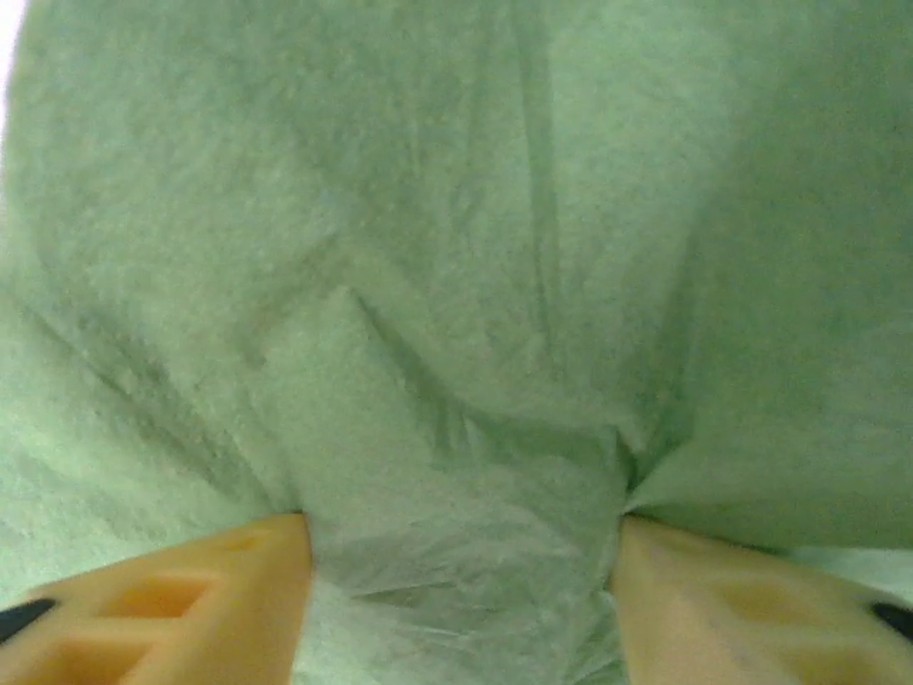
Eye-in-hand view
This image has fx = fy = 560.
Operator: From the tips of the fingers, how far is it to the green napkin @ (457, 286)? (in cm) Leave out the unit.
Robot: 4.8
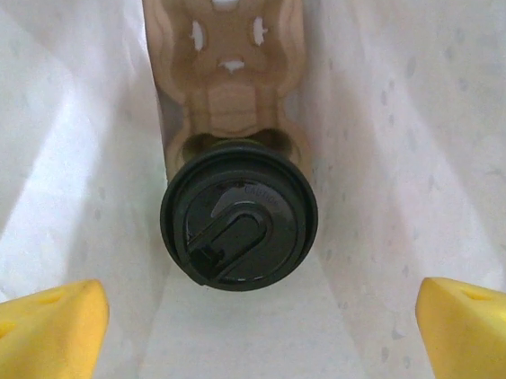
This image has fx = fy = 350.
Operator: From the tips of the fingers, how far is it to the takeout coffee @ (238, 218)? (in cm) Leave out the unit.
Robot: 9.4
